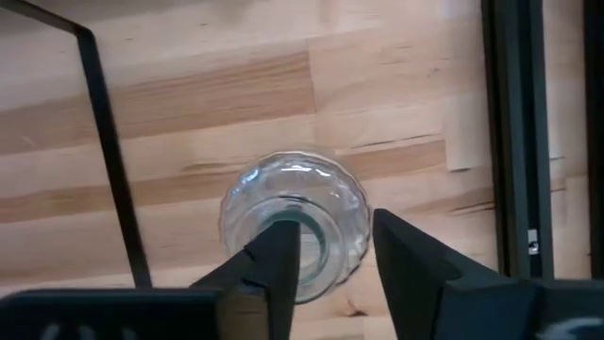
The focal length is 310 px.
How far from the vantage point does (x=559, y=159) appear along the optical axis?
17.8 centimetres

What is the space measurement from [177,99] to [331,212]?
0.133m

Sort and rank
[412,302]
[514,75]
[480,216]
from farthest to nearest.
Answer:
[480,216]
[514,75]
[412,302]

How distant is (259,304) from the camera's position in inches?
2.02

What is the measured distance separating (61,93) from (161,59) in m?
0.067

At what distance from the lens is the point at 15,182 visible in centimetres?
19.4

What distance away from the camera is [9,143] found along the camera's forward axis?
7.52 inches

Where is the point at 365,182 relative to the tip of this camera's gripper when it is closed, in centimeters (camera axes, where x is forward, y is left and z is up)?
(7.7, -2.4, 1.1)

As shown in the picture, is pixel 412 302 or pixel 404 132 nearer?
pixel 412 302

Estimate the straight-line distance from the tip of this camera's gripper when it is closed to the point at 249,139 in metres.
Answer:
0.097

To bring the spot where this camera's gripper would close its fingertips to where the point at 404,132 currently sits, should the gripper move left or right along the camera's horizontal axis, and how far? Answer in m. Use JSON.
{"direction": "right", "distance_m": 0.047}

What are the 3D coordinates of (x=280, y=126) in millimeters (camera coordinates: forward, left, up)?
(184, 16, 27)

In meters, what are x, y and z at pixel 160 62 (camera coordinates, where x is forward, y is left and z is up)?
(0.182, 0.088, 0.064)

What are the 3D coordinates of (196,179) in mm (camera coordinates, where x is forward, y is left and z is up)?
(190, 69, -6)

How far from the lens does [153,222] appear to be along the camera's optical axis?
19.4cm

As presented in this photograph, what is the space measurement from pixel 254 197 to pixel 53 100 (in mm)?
172

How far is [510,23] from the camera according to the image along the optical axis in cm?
16.1

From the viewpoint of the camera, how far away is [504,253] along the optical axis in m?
0.185

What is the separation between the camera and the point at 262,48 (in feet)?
0.585

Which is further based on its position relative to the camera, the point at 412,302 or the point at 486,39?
the point at 486,39

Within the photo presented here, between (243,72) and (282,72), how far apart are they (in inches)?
0.92

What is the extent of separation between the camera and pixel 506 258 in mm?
185

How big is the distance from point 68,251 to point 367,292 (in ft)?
0.647

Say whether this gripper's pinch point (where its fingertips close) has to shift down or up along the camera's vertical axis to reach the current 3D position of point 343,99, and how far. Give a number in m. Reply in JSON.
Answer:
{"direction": "up", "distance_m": 0.060}

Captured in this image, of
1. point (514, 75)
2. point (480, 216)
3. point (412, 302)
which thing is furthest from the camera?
point (480, 216)

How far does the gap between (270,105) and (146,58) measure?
0.260ft
